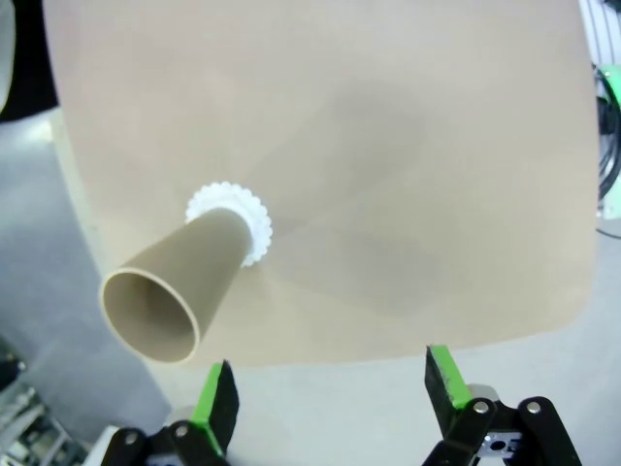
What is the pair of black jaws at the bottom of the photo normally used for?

They are normally used for gripping and holding objects.

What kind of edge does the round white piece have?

A scalloped, bumpy edge

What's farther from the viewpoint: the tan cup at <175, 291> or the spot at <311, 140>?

That's the spot at <311, 140>.

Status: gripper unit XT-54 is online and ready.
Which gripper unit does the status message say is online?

The status message says gripper unit XT-54 is online.

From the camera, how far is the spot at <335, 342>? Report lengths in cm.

The camera is 41.4 cm from the spot at <335, 342>.

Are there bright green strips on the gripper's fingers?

Yes, on both fingers

